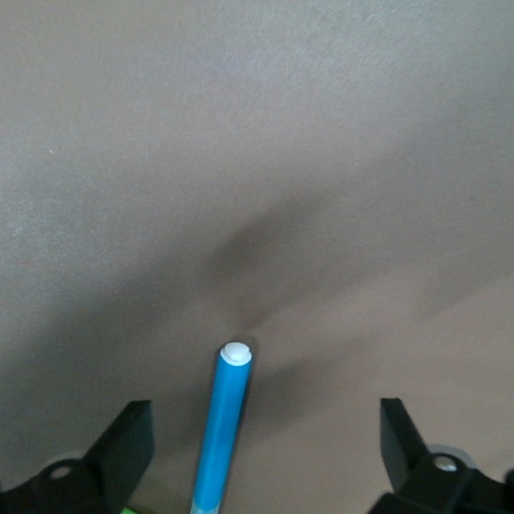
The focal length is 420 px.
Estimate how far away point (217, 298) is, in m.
0.20
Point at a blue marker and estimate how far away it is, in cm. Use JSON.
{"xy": [235, 358], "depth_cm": 20.0}
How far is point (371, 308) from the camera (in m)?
0.21
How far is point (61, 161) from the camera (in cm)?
17.3
